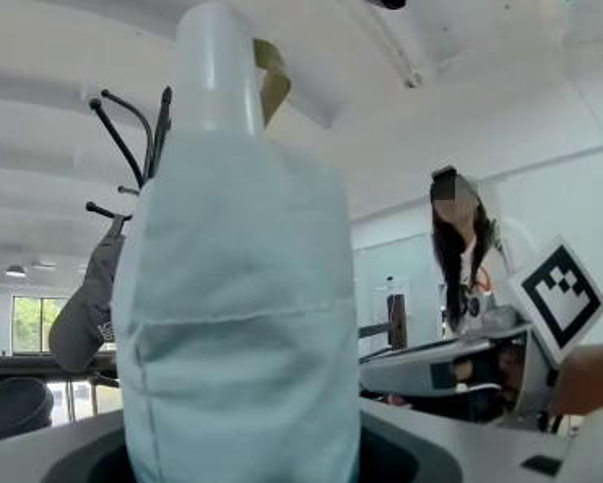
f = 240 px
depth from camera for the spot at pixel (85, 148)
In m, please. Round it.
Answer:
roughly 2.8 meters
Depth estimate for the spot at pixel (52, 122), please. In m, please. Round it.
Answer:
roughly 2.2 meters
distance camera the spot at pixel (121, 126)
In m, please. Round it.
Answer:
roughly 2.7 meters
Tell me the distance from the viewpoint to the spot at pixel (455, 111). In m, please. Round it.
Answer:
roughly 2.4 meters
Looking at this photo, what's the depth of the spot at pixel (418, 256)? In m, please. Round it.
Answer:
roughly 3.9 meters
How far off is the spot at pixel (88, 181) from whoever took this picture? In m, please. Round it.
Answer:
roughly 3.3 meters
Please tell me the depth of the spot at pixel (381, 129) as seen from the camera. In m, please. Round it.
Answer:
roughly 2.8 meters
